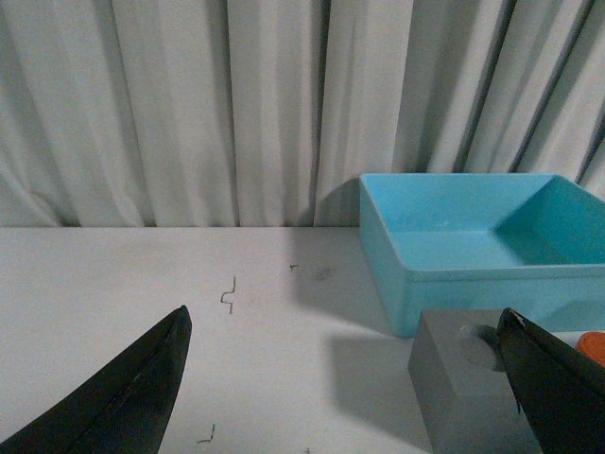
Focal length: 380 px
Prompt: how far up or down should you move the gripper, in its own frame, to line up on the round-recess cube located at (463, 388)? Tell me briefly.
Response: It's 16.4 centimeters down in the gripper's frame.

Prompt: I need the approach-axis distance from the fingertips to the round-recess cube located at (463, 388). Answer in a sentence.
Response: Depth-wise, along the approach, the round-recess cube located at (463, 388) lies in front of the fingers by 10.2 centimeters.

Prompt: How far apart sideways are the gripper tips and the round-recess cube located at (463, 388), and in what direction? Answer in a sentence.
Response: To be in line with the round-recess cube located at (463, 388), the fingertips should slide 10.9 centimeters right.

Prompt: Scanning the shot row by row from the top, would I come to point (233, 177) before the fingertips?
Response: Yes.

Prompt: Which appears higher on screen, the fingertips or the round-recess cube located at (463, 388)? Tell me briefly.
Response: The fingertips are higher in the image.

